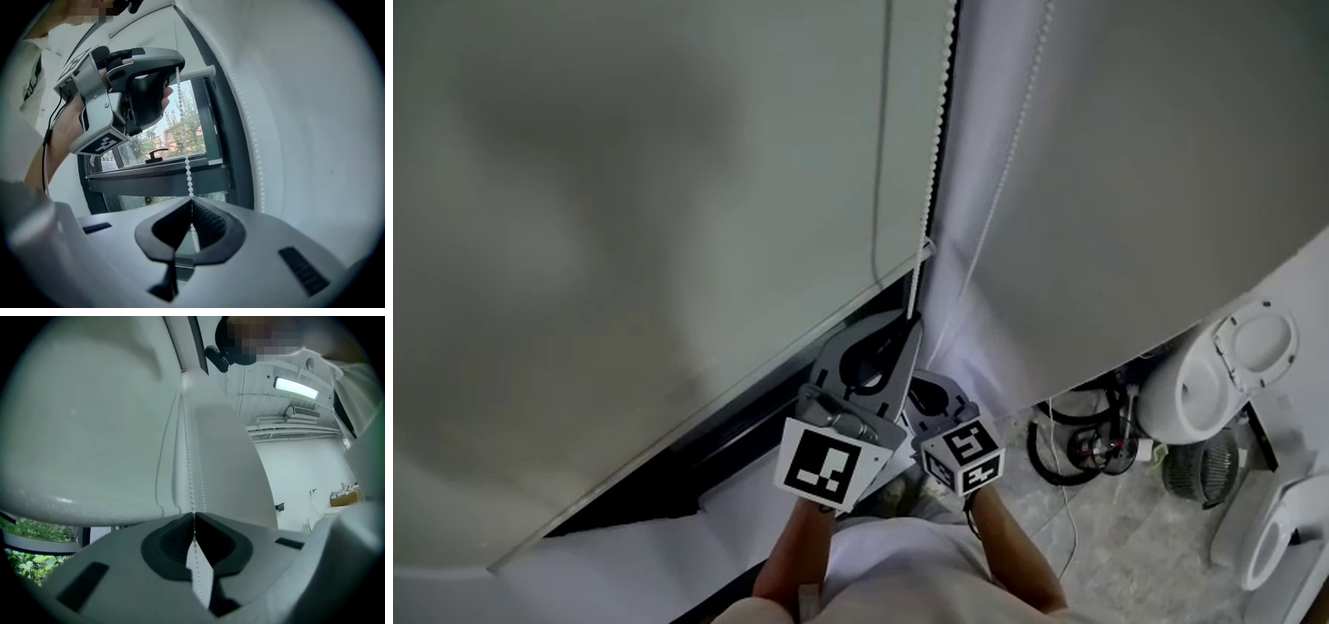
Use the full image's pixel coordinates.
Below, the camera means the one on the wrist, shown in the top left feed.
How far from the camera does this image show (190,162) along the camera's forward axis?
212mm

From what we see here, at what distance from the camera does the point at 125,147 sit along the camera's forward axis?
54.6cm

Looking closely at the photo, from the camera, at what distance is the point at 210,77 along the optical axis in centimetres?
17.9

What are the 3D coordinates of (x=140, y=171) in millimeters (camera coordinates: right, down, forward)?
(-151, 55, 238)

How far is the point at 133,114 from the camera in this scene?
117 millimetres

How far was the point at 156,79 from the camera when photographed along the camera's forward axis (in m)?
0.109

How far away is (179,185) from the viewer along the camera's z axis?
9.18 inches

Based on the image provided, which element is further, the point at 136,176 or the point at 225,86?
the point at 136,176

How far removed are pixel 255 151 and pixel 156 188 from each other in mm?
263

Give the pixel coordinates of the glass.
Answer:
[180, 132]

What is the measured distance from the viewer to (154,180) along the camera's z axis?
246 millimetres

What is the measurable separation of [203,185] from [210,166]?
5.3 centimetres

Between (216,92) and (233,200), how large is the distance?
0.798ft

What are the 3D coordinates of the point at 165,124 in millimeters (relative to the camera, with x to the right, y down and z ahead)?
(-150, -147, 468)

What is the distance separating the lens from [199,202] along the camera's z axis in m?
0.090

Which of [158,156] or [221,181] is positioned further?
[158,156]

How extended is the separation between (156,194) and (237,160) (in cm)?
23.7

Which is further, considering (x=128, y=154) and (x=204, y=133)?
(x=128, y=154)
